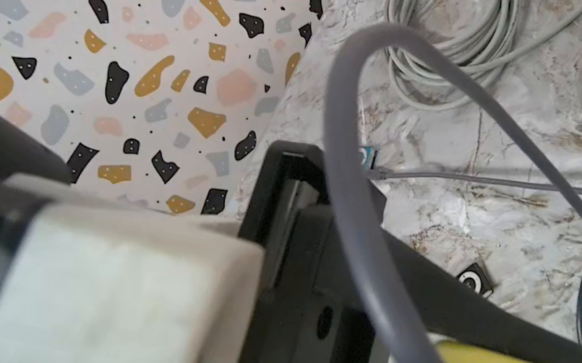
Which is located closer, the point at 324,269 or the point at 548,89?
the point at 324,269

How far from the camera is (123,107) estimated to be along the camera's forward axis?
71.4 cm

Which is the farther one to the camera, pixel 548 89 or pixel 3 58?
pixel 3 58

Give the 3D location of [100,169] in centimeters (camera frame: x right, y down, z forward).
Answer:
(-23.7, -1.8, 72.8)

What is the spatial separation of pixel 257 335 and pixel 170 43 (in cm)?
64.6

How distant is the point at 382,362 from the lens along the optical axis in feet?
0.509

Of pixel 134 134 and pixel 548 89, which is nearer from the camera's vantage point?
pixel 548 89

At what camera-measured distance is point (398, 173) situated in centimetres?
51.9

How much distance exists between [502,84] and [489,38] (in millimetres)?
50

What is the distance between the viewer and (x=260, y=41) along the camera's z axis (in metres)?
0.770

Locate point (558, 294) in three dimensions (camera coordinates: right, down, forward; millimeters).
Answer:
(215, 87, 357)

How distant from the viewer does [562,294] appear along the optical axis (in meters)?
0.355

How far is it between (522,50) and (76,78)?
1.760 ft

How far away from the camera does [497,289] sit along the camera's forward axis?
39.7 cm

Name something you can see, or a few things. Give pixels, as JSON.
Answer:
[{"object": "coiled pale cord", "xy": [448, 22]}]

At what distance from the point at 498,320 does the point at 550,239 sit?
1.039 feet

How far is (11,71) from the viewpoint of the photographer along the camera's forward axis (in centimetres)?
64.7

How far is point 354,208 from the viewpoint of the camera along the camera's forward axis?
0.238 ft
